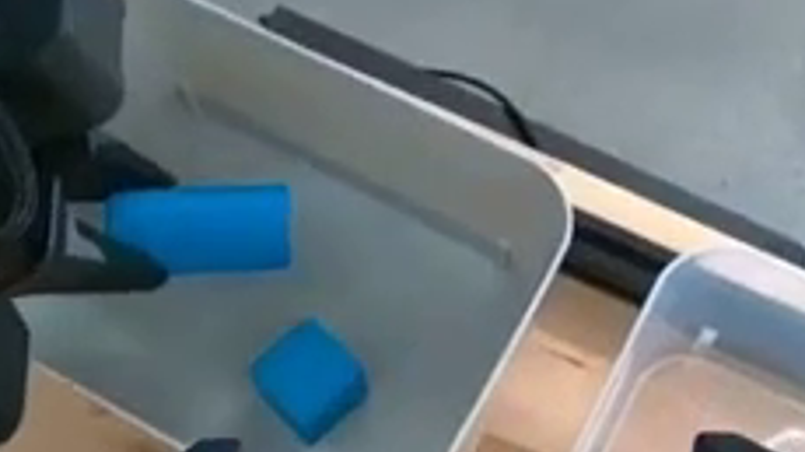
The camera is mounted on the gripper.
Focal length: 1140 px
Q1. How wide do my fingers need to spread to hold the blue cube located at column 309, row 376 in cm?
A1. Edge to edge, the blue cube located at column 309, row 376 spans 4 centimeters.

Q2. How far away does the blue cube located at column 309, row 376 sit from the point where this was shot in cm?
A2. The blue cube located at column 309, row 376 sits 41 centimeters from the camera.

